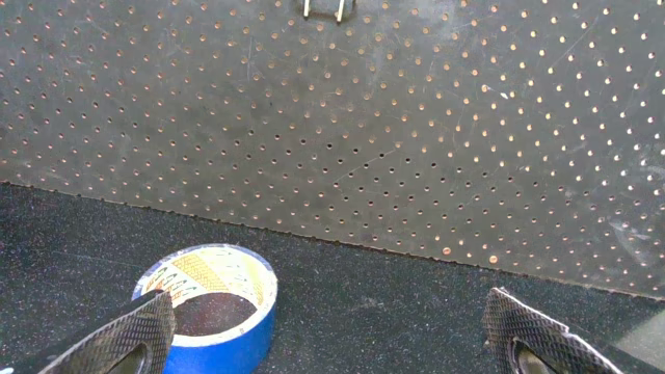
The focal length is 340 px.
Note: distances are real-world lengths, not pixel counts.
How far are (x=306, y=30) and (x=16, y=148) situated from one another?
1.120ft

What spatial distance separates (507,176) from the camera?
0.341m

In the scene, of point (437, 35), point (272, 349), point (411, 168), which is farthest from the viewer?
point (411, 168)

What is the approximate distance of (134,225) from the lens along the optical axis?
34.4 cm

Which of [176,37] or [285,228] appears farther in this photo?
[285,228]

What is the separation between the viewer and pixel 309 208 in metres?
0.375

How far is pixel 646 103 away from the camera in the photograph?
30.3 centimetres

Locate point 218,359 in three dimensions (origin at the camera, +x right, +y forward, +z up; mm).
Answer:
(-65, 198, -99)

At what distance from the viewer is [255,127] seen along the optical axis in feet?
1.125

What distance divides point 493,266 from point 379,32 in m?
0.276

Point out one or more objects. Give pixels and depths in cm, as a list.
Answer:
- tape roll (208, 301): 26.6 cm

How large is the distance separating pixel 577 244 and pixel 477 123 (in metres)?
0.183

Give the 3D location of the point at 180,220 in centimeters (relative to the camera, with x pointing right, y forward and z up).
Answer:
(-16.1, 36.2, -3.3)

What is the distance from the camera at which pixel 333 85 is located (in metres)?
0.318

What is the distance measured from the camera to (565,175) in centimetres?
33.6

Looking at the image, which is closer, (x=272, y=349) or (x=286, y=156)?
(x=272, y=349)

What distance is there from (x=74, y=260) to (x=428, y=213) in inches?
13.28

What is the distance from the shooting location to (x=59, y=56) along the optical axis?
32.8cm
